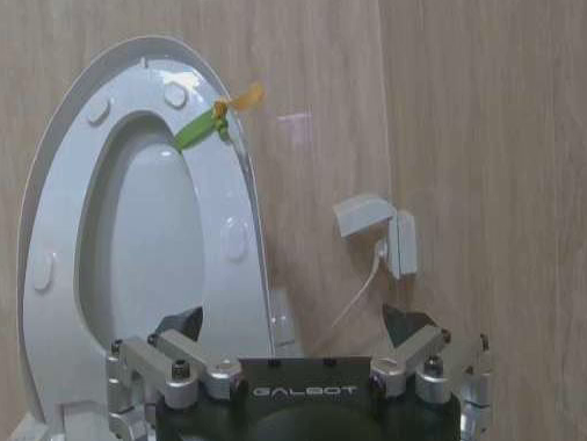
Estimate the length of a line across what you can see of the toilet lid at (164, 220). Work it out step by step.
Actual size ≈ 38.1 cm
Endpoints: (19, 238), (257, 209)
Size in the image = sqrt((257 - 19)^2 + (238 - 209)^2) = 240 px
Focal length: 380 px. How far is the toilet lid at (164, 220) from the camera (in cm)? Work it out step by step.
Depth = focal length * actual size / size in the image = 380 * 38.1 / 240 = 60.3 cm
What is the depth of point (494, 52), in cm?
44.7
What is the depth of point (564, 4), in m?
0.34
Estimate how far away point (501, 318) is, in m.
0.48
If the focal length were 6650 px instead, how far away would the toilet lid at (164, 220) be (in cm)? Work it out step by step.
Depth = focal length * actual size / size in the image = 6650 * 38.1 / 240 = 1055.7 cm
